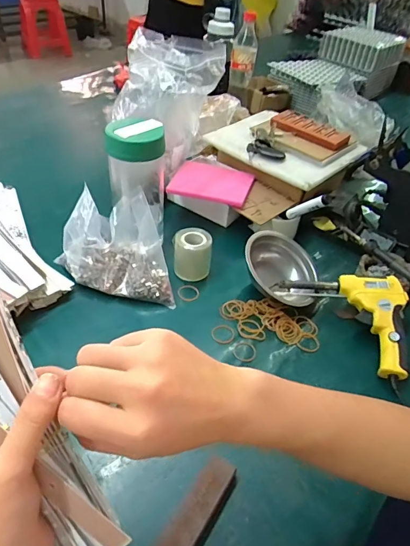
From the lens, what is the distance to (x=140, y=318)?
1.897 feet

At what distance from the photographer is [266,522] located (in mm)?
386

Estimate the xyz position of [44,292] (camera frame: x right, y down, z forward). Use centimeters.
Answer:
(-22.4, 2.7, 55.7)

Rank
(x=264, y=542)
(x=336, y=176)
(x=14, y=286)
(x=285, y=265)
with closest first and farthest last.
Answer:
(x=264, y=542)
(x=14, y=286)
(x=285, y=265)
(x=336, y=176)

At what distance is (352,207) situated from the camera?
2.473ft

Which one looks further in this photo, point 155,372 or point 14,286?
point 14,286

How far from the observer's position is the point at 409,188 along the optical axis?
2.269 ft

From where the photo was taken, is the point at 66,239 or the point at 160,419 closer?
the point at 160,419

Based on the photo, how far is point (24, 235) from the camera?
64.9cm

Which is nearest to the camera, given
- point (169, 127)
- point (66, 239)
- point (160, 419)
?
point (160, 419)

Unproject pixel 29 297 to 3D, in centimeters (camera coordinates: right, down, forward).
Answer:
(-23.9, 3.4, 54.3)

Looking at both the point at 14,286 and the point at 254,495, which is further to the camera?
the point at 14,286

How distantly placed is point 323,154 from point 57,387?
718 mm

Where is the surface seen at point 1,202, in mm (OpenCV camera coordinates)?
(-356, -124, 701)

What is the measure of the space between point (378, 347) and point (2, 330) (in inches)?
18.76

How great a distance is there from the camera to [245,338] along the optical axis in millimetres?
559

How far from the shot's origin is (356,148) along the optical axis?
2.876 ft

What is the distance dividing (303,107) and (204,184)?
838 mm

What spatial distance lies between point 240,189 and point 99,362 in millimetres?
571

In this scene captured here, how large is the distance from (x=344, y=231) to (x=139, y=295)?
0.390m

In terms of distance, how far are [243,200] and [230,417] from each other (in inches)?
20.66

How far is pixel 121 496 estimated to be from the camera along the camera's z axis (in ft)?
1.302

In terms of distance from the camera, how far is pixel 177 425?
0.775 feet
